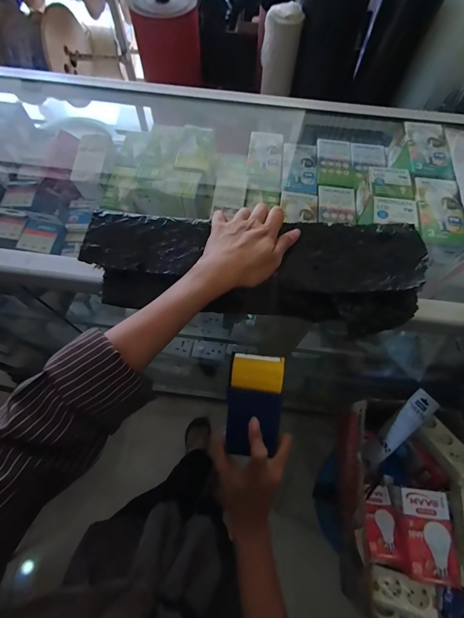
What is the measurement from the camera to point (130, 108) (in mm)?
1517

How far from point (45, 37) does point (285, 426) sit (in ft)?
6.201

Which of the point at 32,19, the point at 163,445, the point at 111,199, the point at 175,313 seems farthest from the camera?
the point at 163,445

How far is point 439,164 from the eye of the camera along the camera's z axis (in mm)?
473

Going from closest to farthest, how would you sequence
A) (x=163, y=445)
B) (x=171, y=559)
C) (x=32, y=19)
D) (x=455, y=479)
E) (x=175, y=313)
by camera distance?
1. (x=175, y=313)
2. (x=171, y=559)
3. (x=455, y=479)
4. (x=32, y=19)
5. (x=163, y=445)

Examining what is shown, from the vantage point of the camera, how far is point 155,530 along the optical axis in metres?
0.429

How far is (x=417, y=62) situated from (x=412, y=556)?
4.735ft

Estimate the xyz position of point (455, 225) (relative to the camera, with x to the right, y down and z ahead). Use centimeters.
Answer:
(30.9, -11.5, 41.8)

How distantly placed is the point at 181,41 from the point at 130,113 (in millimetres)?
443

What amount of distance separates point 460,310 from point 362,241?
15.0 cm

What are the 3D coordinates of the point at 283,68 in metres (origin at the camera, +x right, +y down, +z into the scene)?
(0.188, -0.872, 1.091)

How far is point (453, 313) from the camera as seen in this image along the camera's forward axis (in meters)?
0.358

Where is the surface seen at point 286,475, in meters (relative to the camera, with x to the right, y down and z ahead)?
(0.243, 0.749, 1.353)

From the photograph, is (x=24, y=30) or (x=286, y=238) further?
(x=24, y=30)

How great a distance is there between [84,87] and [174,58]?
908 mm

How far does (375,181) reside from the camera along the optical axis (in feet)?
1.516

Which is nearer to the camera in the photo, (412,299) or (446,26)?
(412,299)

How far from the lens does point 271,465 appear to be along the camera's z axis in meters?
0.339

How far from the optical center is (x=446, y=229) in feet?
1.370

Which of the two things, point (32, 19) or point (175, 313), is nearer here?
point (175, 313)

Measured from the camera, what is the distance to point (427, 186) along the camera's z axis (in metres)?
0.451

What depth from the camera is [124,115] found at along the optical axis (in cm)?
152.5

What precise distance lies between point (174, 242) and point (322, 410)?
3.961 feet
